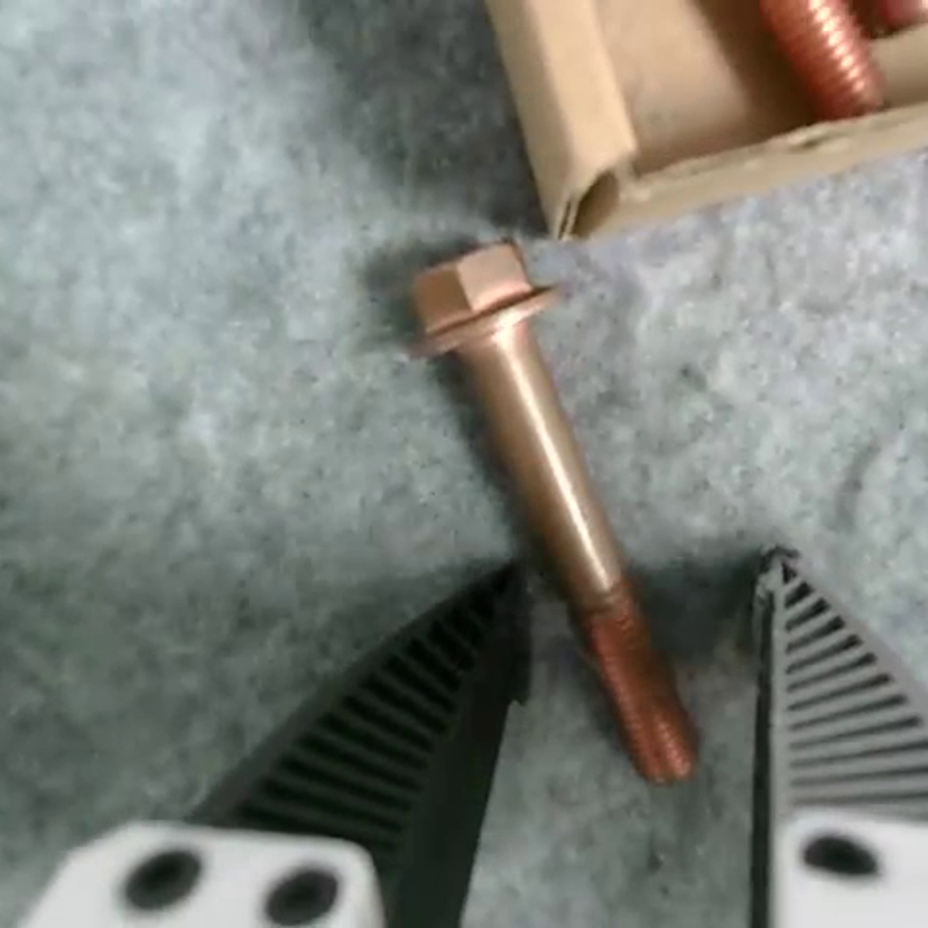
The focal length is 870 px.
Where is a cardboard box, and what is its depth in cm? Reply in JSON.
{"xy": [664, 107], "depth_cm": 11.9}
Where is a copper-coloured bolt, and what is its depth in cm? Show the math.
Pixel: (478, 300)
Edges: (465, 255), (609, 698)
Size in pixels = sqrt((609 - 465)^2 + (698 - 255)^2) = 466 px
Real size: about 6.3 cm
Depth = focal length * real size / size in pixels = 870 * 6.3 / 466 = 11.8 cm
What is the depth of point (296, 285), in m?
0.118
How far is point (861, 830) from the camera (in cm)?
7.4
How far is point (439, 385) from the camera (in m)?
0.121
